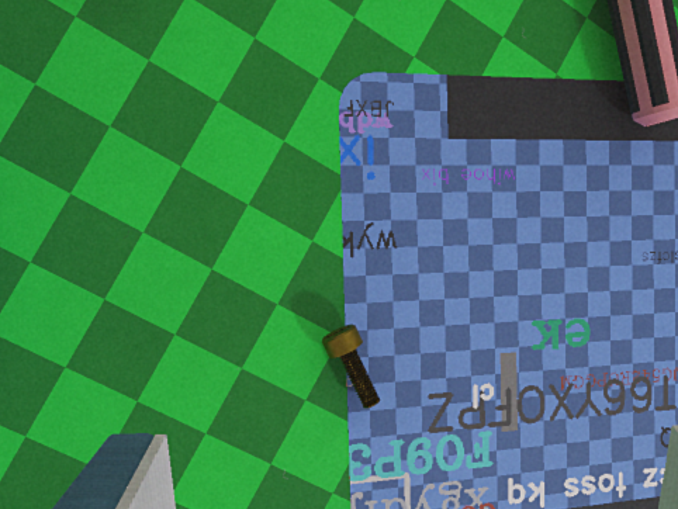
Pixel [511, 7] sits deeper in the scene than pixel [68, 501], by 0.12 m.
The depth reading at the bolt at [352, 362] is 0.19 m.
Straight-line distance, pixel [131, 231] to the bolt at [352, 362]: 0.07 m.
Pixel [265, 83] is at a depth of 0.19 m.
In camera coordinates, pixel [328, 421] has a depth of 0.20 m.
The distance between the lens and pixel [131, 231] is 0.19 m.
